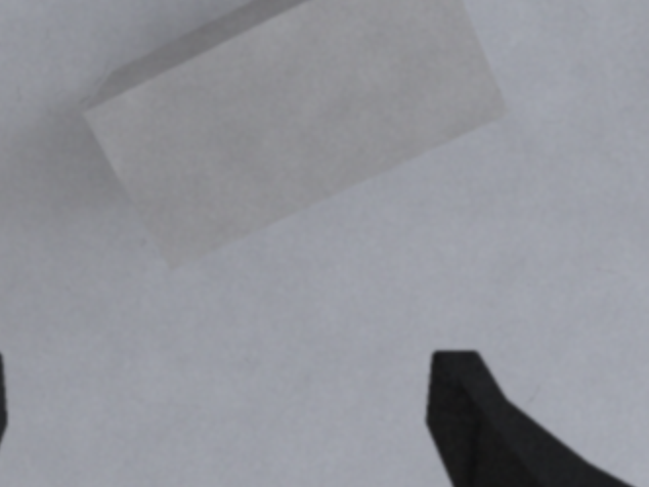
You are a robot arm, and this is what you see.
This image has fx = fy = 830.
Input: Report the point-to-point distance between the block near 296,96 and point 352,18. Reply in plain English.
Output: In the real scene, the block near 296,96 and point 352,18 are separated by 2.3 centimeters, point to point.
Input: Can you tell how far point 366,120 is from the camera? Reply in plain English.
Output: From where the picture was taken, point 366,120 is about 20.9 centimeters away.
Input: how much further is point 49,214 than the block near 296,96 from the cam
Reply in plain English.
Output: Measured from the camera, point 49,214 sits behind the block near 296,96 by 6.6 centimeters.
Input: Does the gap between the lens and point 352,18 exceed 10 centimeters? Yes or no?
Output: Yes
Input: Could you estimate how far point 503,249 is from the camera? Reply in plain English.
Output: The scene depth at point 503,249 is 29.6 centimeters.
